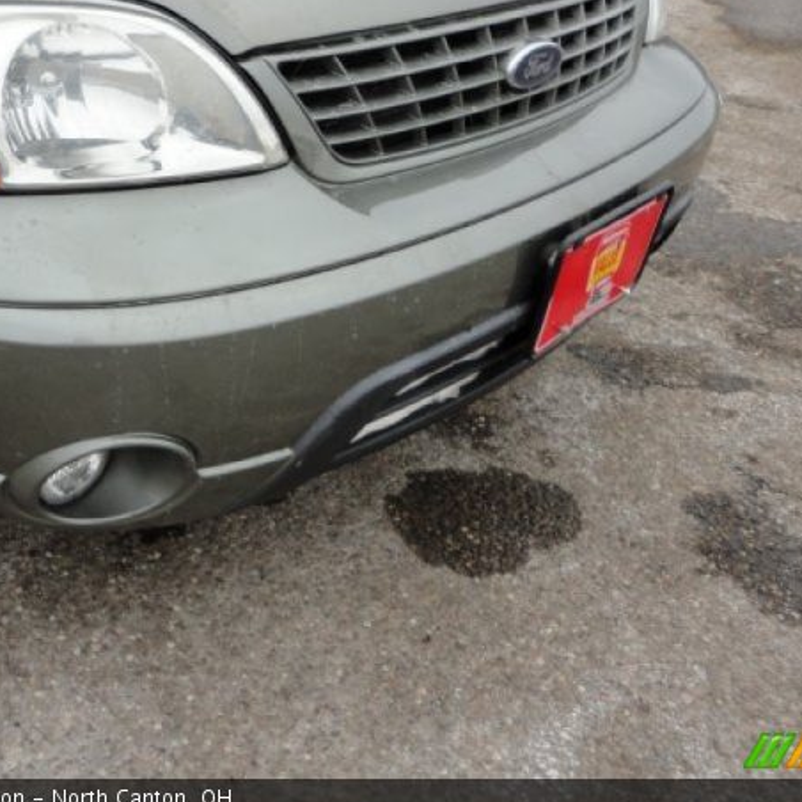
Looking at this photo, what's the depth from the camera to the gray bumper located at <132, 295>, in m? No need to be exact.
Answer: 1.3
